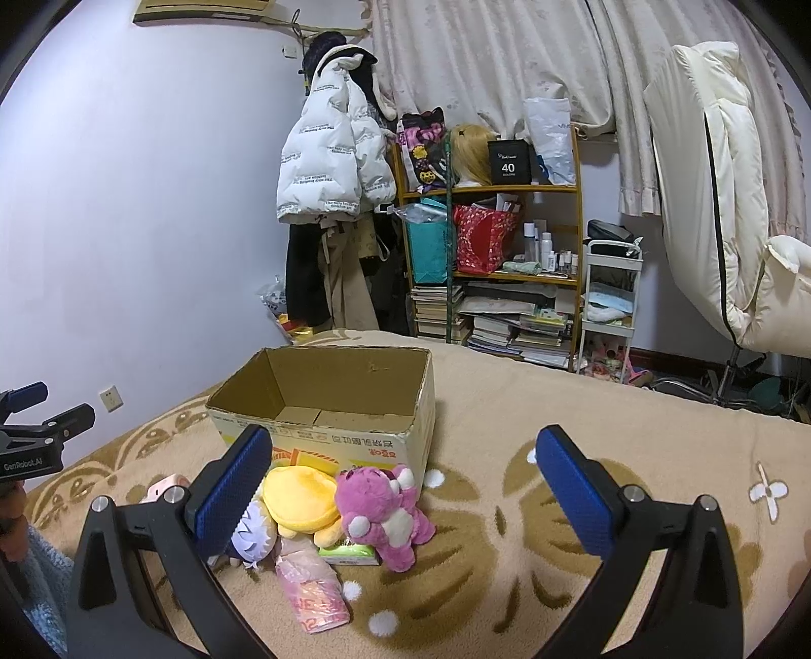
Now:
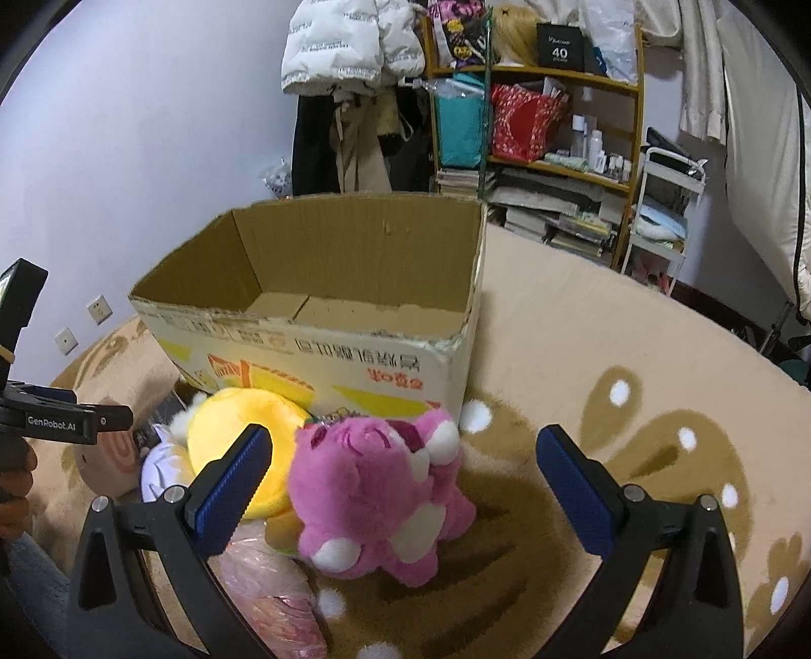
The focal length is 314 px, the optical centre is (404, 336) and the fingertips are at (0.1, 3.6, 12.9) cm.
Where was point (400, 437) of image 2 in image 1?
[384, 474]
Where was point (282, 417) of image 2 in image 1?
[320, 480]
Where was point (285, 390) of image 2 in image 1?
[319, 466]
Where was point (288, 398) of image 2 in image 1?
[321, 471]
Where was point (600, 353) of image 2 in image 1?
[524, 431]
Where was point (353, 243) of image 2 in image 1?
[350, 376]
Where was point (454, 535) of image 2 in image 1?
[423, 540]
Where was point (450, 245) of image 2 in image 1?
[411, 376]
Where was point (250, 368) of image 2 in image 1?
[299, 453]
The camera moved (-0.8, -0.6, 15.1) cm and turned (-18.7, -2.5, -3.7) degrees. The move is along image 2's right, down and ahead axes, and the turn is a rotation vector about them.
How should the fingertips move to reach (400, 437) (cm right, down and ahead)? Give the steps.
Same point in image 1: (384, 474)
Lens distortion: too large to triangulate
Depth ≈ 10.3 cm
Right of the camera = (x − centre x) × depth ÷ focal length = (400 − 404) × 10.3 ÷ 314 = -0.1 cm
Down from the camera = (y − centre y) × depth ÷ focal length = (437 − 336) × 10.3 ÷ 314 = 3.3 cm
Offset = (right, down, depth) − fingertips = (-0.1, 3.3, 10.3) − (0.1, 3.6, 12.9) = (-0.2, -0.3, -2.6) cm
If I closed now, would that point be between the fingertips? yes
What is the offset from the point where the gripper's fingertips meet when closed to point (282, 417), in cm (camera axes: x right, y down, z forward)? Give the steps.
Same point in image 1: (320, 480)
Lens distortion: too large to triangulate
Depth ≈ 16.4 cm
Right of the camera ≈ -6.9 cm
Down from the camera ≈ 4.6 cm
Offset = (right, down, depth) − fingertips = (-6.9, 4.6, 16.4) − (0.1, 3.6, 12.9) = (-7.0, 1.0, 3.5) cm
If I closed now, would that point be between the fingertips? no
